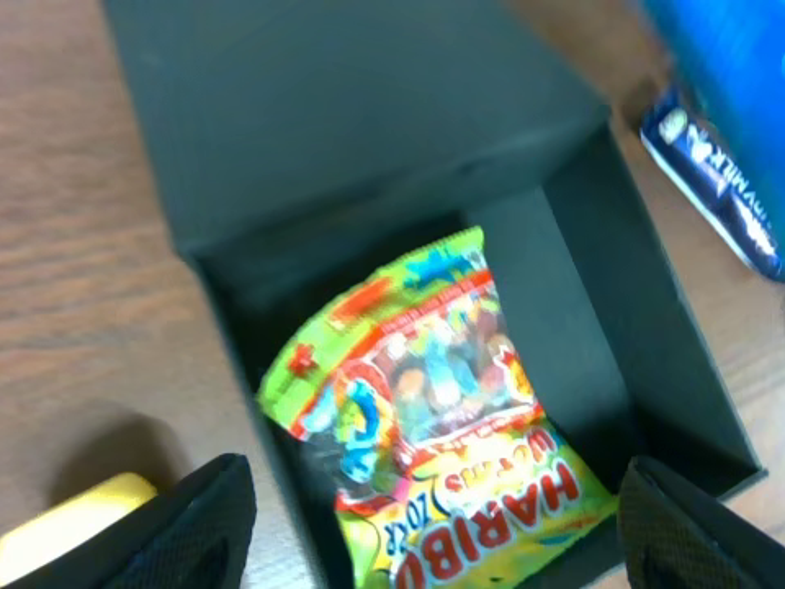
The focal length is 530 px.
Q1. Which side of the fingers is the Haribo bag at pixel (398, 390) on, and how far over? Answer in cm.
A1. 1.6 cm to the left.

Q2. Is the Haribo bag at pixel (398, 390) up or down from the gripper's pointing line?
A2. Move the gripper down.

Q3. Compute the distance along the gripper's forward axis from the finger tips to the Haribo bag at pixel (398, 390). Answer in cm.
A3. About 13.9 cm, forward only.

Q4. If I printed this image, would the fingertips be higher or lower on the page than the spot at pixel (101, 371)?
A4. In the image, the fingertips appear lower than the spot at pixel (101, 371).

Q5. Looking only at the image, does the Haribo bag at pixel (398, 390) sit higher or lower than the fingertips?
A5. In the image, the Haribo bag at pixel (398, 390) appears higher than the fingertips.

